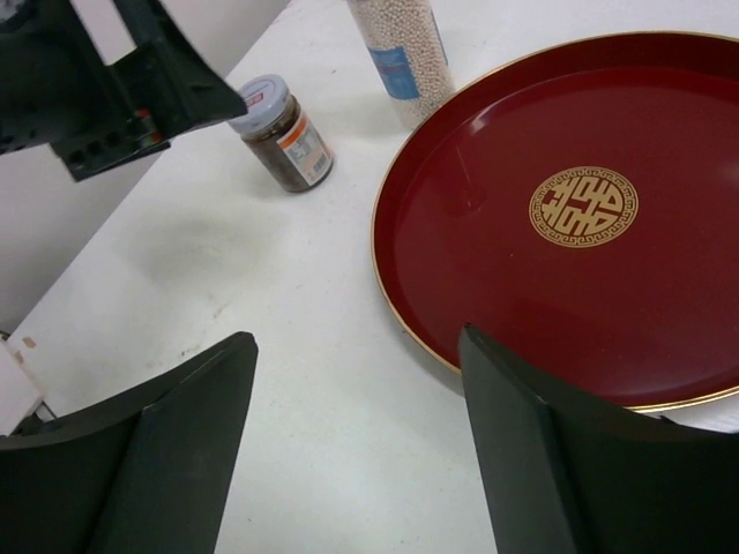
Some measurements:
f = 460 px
Advance the TCP 7 cm along its approach direction: would it remain short of the red plate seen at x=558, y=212?
1) No
2) Yes
=> 2)
The jar seen at x=278, y=132, left of the hand or right of it?
1) left
2) right
=> 1)
I'd like the distance from the camera to the jar seen at x=278, y=132.
1) 63.7 cm
2) 39.0 cm
=> 2)
For the red plate, what's the left/right correction for the gripper?
1) 13.9 cm to the right
2) 13.9 cm to the left
=> 1)
